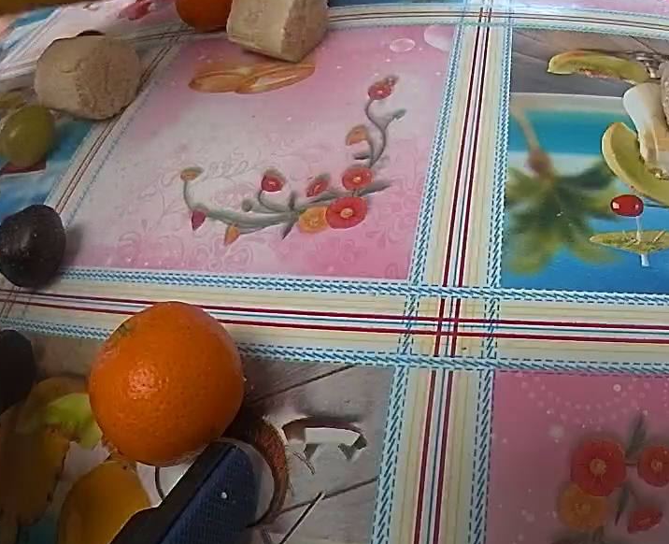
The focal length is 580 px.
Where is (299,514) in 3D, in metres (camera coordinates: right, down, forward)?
(-0.009, 0.050, 0.113)

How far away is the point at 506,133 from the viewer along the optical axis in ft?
0.56

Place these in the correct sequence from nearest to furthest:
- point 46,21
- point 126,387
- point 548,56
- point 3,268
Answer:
point 126,387 < point 3,268 < point 548,56 < point 46,21

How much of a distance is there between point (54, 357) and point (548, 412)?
0.14m

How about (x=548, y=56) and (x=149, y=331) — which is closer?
(x=149, y=331)

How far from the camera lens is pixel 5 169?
225 mm

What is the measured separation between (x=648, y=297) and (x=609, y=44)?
121mm

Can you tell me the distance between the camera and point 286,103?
20.2 cm

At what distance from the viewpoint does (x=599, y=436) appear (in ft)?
0.35

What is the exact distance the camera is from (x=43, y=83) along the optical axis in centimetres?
20.3

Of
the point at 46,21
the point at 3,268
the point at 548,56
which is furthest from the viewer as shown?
the point at 46,21

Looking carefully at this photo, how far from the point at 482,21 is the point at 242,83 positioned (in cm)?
10.0

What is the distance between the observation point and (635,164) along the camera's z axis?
0.15 meters

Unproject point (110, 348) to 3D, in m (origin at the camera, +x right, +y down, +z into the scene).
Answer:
(-0.047, 0.015, 0.113)

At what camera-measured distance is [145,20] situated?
0.28m

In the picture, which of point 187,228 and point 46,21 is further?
point 46,21

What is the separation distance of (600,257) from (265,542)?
4.13 inches

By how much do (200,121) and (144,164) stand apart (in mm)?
26

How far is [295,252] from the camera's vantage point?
0.16 m

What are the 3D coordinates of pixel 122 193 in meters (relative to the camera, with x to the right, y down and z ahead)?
(-0.075, -0.026, 0.190)

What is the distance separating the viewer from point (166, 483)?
0.405ft

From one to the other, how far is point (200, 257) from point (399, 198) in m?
0.06
